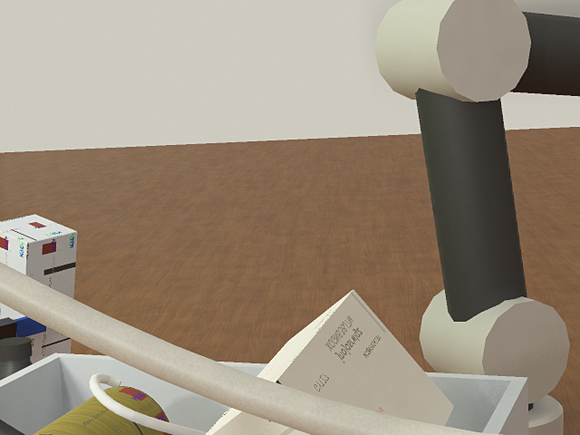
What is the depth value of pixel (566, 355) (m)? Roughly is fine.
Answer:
Approximately 1.17 m
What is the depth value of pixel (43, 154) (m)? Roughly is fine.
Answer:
Approximately 5.15 m
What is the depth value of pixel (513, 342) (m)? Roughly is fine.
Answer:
Approximately 1.13 m
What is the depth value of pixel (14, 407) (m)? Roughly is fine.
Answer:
Approximately 0.90 m
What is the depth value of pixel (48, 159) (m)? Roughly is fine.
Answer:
Approximately 4.86 m
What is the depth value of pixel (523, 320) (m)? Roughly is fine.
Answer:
Approximately 1.14 m
